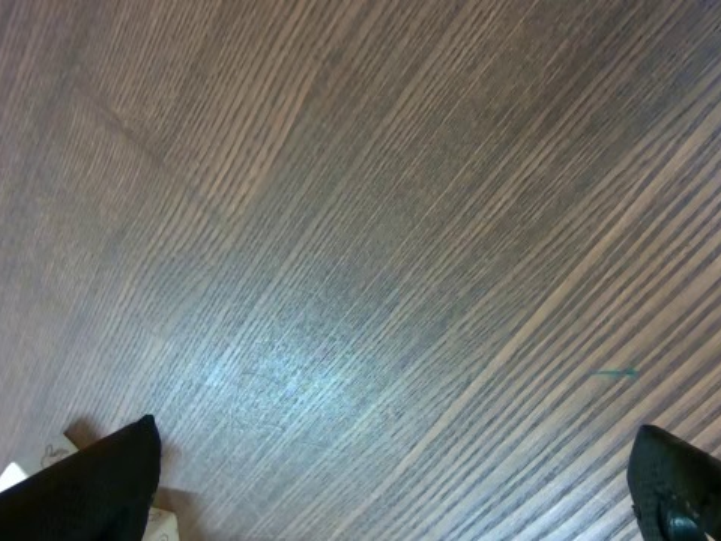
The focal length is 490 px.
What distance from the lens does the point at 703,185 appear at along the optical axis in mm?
153

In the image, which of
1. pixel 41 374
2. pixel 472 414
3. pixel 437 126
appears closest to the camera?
pixel 437 126

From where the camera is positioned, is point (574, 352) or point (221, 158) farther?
point (221, 158)

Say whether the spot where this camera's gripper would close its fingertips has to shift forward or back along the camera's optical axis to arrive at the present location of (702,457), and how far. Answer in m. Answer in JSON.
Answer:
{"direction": "back", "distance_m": 0.022}

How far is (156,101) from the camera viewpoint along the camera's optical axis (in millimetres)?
216

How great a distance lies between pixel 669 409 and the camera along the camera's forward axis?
173mm

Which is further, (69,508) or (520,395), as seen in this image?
(520,395)

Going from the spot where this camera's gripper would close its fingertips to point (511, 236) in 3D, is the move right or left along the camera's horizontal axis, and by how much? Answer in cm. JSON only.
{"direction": "right", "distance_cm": 5.0}

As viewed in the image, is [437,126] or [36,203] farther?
[36,203]

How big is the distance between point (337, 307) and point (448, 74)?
10.2cm

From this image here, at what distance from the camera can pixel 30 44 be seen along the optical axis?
0.761 ft

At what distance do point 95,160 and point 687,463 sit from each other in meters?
0.252

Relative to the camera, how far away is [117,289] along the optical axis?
24.9 centimetres

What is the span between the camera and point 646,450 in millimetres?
85

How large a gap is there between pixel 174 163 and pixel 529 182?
5.95 inches

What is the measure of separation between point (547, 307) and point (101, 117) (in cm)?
21.1

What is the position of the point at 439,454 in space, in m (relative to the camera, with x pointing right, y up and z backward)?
(0.035, -0.080, -0.210)

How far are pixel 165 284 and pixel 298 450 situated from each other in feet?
0.330

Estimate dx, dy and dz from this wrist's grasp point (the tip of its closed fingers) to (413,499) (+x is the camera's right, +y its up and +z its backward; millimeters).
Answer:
(18, -69, -125)

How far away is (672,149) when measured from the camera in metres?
0.153

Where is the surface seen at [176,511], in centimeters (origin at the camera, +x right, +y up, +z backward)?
(-10.0, -13.2, -27.3)

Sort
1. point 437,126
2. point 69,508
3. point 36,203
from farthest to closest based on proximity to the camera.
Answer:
point 36,203 → point 437,126 → point 69,508

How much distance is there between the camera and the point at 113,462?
0.083 meters

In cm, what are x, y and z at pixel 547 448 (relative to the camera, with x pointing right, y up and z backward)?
(7.6, -7.2, -19.2)

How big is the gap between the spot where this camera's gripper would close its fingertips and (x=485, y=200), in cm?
11.0

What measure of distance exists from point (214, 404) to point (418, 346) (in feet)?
0.366

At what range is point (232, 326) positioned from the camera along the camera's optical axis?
0.756 feet
